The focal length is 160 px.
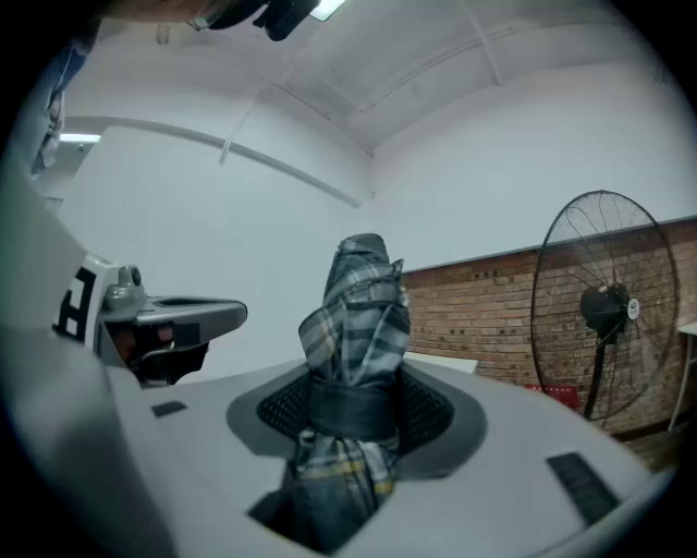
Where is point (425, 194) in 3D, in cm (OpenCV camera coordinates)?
(63.4, -71.0, 125.2)

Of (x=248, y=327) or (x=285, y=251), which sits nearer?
(x=248, y=327)

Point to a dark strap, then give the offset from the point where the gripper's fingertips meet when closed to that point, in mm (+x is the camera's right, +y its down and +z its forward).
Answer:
(351,409), offset (7, 17, -33)

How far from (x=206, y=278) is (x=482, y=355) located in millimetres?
1831

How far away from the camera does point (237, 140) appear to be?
79.6 cm

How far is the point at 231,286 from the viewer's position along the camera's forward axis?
82.3 centimetres

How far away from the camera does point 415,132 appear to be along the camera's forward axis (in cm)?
133.2

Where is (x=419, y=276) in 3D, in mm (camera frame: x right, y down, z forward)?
(615, -10, 1408)

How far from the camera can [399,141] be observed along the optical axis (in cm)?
149.5

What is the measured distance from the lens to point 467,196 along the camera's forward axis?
38.65 inches

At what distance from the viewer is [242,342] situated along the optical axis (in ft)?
2.692

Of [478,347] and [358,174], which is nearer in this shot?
[478,347]

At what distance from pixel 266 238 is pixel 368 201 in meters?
1.054

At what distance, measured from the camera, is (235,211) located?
0.865 m

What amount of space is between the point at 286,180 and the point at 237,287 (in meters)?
0.869

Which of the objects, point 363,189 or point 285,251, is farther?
point 363,189

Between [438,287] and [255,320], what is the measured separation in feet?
4.478

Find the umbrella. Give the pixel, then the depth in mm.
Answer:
(359, 304), 85 mm

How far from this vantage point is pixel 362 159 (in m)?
1.696
